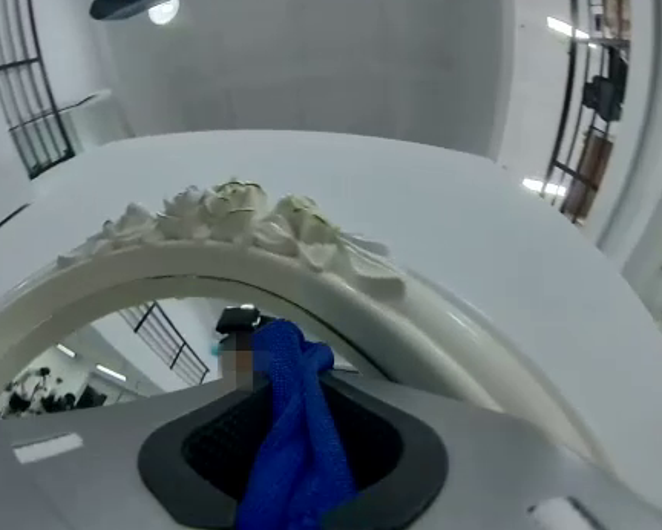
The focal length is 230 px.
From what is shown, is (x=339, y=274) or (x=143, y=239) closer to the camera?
(x=339, y=274)

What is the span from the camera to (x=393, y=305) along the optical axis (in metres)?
0.118

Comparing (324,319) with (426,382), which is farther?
(324,319)

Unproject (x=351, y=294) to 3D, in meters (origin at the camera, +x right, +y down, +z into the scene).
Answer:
(0.011, 0.016, 0.126)

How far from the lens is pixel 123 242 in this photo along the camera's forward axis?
0.158m

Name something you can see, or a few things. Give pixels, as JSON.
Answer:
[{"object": "cloth", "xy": [298, 469]}]

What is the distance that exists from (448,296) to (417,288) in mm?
17

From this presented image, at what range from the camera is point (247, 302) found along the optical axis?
18.1 cm

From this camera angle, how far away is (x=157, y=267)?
0.168m

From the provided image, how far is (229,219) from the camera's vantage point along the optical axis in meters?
0.165

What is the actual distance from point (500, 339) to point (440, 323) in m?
0.031

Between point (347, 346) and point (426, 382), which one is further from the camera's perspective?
point (347, 346)

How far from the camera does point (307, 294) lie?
14.7 centimetres

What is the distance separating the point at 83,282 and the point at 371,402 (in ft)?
0.821

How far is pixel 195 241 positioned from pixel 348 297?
0.423 ft

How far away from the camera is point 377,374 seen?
129mm

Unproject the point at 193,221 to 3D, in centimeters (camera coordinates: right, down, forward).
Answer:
(-11.2, -3.6, 16.8)

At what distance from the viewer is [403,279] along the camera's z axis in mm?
125
